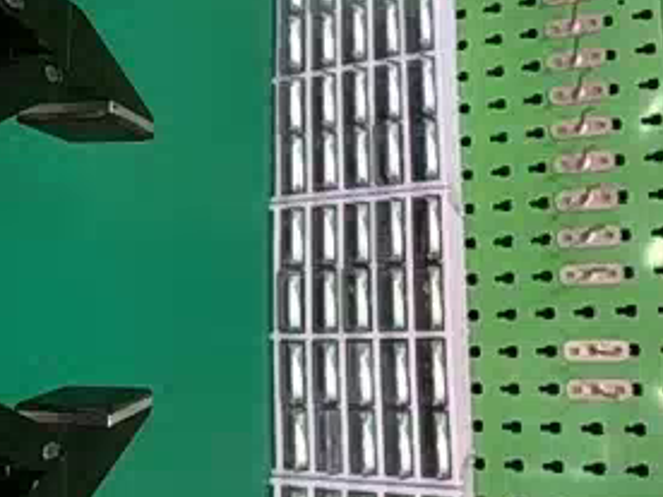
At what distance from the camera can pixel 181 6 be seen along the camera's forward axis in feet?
1.705

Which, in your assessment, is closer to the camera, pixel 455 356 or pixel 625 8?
pixel 455 356

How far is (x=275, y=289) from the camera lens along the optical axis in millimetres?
643

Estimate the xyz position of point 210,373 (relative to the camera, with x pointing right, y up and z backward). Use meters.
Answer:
(-0.120, -0.125, -0.526)

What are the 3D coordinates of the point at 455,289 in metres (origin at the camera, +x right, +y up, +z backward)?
(0.150, -0.049, -0.614)

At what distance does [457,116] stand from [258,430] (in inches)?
19.29

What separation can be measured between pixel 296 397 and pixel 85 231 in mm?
323

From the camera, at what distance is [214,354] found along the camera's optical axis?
1.751ft

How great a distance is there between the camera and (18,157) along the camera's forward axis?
34.9 cm

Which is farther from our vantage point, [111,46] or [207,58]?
[207,58]

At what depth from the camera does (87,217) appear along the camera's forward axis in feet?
1.301

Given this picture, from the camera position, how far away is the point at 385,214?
61.0 centimetres

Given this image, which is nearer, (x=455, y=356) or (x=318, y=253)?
(x=455, y=356)

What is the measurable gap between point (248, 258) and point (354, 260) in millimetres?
122

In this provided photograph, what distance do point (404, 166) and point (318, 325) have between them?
213mm

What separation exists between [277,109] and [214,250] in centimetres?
23.2

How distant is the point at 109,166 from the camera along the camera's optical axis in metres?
0.419

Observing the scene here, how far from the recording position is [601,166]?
26.17 inches

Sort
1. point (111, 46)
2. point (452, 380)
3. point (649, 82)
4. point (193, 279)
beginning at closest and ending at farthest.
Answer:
point (111, 46) → point (193, 279) → point (452, 380) → point (649, 82)

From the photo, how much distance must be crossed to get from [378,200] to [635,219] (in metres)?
0.341

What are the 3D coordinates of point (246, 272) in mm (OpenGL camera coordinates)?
(-96, -28, -603)

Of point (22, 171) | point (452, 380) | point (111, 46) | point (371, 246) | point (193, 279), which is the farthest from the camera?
point (371, 246)

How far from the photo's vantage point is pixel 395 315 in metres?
0.584
